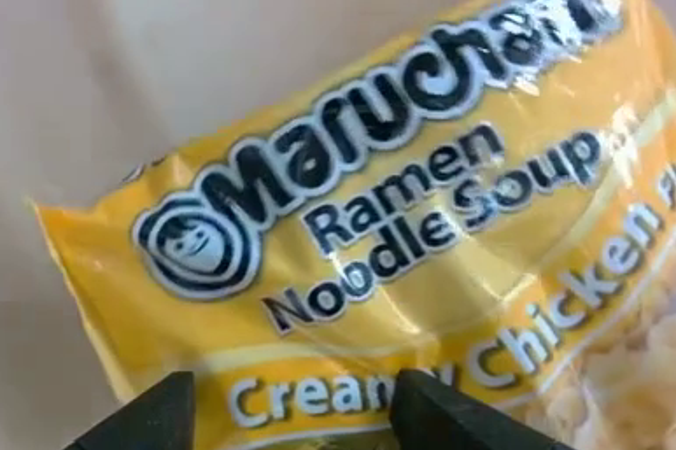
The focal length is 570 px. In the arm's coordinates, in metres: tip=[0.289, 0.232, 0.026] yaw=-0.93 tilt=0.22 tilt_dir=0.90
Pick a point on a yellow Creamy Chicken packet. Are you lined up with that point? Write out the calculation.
Yellow Creamy Chicken packet: at (435, 326)
Spot straight below the gripper: (312, 404)
Gap right in the picture ≈ 0.023 m
Gap up in the picture ≈ 0.015 m
Picture right, in the arm's axes = (cos(yaw), sin(yaw)) = (cos(-0.93), sin(-0.93)) = (0.598, -0.802)
Picture up, in the arm's axes = (-sin(yaw), cos(yaw)) = (0.802, 0.598)
Move = gap right · picture right + gap up · picture up = 0.023 · (0.598, -0.802) + 0.015 · (0.802, 0.598) = (0.026, -0.009) m
Goal = tip + move = (0.289, 0.232) + (0.026, -0.009) = (0.315, 0.223) m
Length of the move = √(0.026² + (-0.009)²) = 0.028 m
Lined up (within 0.02 m)? 0.028 ≥ 0.02, so no
